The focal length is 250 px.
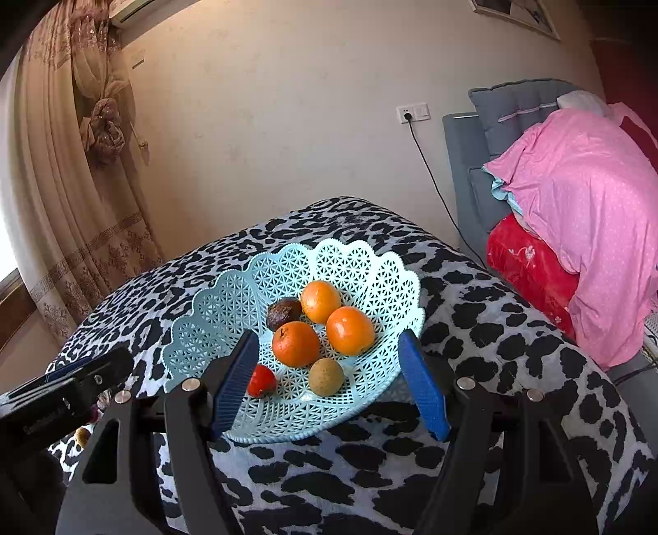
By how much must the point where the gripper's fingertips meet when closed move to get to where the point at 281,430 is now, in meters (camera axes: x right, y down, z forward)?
(-0.028, 0.061, 0.000)

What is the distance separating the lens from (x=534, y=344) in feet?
0.469

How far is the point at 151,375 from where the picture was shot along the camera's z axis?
0.756 feet

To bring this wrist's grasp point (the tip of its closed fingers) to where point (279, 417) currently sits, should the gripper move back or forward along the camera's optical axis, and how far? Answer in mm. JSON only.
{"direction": "forward", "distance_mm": 29}

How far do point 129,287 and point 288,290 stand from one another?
1.607 ft

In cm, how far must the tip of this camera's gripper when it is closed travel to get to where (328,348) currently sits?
8.9

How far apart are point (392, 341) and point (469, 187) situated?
1.247m

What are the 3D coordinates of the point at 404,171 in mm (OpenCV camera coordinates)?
(404, -508, 1192)

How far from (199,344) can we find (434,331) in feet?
0.697

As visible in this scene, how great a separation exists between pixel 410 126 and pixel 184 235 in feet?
4.382

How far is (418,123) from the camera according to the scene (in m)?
1.086

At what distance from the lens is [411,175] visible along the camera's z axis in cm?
120.3

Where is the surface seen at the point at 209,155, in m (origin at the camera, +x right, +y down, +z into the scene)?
(-0.581, -0.567, 1.069)

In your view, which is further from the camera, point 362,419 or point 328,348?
point 328,348

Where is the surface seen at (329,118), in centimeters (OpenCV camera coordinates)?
(1.5, -72.3, 105.4)

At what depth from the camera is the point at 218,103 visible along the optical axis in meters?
0.953

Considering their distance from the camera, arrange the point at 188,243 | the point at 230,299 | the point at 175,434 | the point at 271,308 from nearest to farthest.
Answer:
1. the point at 175,434
2. the point at 271,308
3. the point at 230,299
4. the point at 188,243

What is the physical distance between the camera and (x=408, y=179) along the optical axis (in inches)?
47.70

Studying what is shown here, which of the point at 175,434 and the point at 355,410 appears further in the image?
the point at 355,410

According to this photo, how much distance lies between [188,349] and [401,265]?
0.658 ft

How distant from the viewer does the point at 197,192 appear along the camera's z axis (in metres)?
1.144

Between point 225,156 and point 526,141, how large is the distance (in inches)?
57.76

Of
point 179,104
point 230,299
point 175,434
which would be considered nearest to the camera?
point 175,434

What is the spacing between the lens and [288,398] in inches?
7.04

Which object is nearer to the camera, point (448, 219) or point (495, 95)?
point (495, 95)

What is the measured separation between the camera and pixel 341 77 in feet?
3.154

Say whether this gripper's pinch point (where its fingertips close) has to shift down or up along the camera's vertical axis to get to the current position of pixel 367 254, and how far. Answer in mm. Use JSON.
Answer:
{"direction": "up", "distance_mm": 52}
